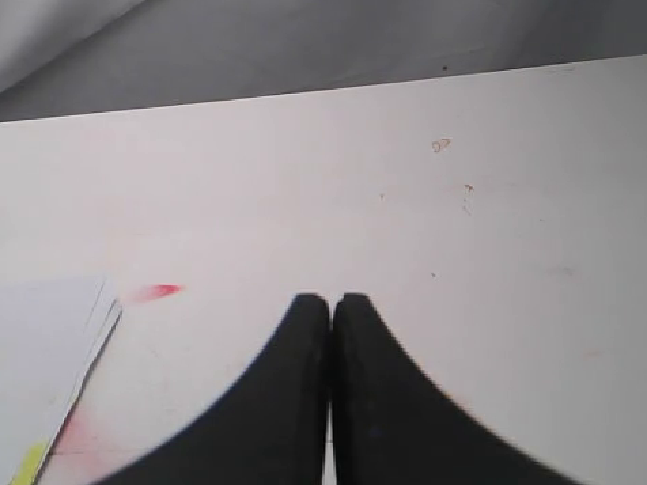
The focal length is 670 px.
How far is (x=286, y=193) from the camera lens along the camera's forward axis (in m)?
0.52

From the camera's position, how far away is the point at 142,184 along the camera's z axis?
552mm

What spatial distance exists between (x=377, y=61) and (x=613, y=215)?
0.56m

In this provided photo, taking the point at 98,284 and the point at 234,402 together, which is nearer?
the point at 234,402

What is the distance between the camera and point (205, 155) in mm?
577

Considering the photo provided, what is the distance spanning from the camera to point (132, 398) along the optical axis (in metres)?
0.37

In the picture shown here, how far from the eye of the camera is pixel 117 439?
353mm

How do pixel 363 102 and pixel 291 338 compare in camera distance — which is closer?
pixel 291 338

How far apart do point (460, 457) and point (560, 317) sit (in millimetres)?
337

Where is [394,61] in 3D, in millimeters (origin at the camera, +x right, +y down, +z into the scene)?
(102, -257, 938)

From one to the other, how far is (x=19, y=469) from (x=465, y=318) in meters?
0.25

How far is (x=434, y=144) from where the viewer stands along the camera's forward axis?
548mm

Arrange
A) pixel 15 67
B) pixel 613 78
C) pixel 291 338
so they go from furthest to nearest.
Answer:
pixel 15 67 > pixel 613 78 > pixel 291 338

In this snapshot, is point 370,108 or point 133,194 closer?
point 133,194

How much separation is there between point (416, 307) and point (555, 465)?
118 millimetres

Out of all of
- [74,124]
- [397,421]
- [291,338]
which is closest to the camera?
[397,421]

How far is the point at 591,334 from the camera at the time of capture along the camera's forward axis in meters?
0.37

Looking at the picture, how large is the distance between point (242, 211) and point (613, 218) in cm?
25.9

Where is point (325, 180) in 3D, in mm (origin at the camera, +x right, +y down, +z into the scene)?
(2, -49, 524)

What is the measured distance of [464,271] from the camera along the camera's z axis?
1.383ft

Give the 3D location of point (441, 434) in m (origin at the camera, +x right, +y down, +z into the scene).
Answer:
(0.013, 0.020, 0.074)

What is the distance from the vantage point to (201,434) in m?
0.07

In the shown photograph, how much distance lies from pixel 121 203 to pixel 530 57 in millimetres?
650
